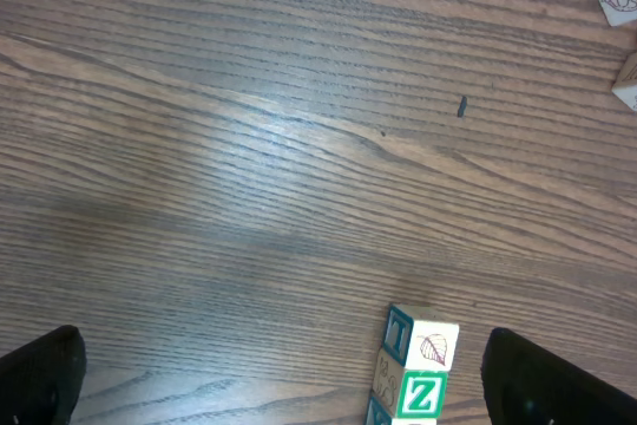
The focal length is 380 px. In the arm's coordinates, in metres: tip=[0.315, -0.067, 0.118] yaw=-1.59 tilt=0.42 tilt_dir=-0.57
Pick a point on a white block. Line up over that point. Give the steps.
White block: at (635, 83)
Where the gripper would land: (226, 249)
Error right in the picture ≈ 0.267 m
Error up in the picture ≈ 0.105 m
Picture right, in the arm's axes = (cos(yaw), sin(yaw)) = (cos(-1.59), sin(-1.59)) = (-0.019, -1.000)
Picture up, in the arm's axes = (-sin(yaw), cos(yaw)) = (1.000, -0.019)
Move = error right * picture right + error up * picture up = 0.267 * (-0.019, -1.000) + 0.105 * (1.000, -0.019) = (0.100, -0.269) m
Goal = tip + move = (0.315, -0.067) + (0.100, -0.269) = (0.415, -0.336) m
Length of the move = sqrt(0.100^2 + (-0.269)^2) = 0.287 m
Lined up already (within 0.02 m)? 0.287 >= 0.02, so no
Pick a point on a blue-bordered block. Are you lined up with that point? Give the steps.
Blue-bordered block: at (420, 337)
Where the gripper would land: (226, 249)
Error right in the picture ≈ 0.108 m
Error up in the picture ≈ -0.049 m
Picture right, in the arm's axes = (cos(yaw), sin(yaw)) = (cos(-1.59), sin(-1.59)) = (-0.019, -1.000)
Picture up, in the arm's axes = (-sin(yaw), cos(yaw)) = (1.000, -0.019)
Move = error right * picture right + error up * picture up = 0.108 * (-0.019, -1.000) + (-0.049) * (1.000, -0.019) = (-0.051, -0.107) m
Goal = tip + move = (0.315, -0.067) + (-0.051, -0.107) = (0.264, -0.174) m
Length of the move = sqrt((-0.051)^2 + (-0.107)^2) = 0.119 m
Lined up (within 0.02 m)? 0.119 >= 0.02, so no
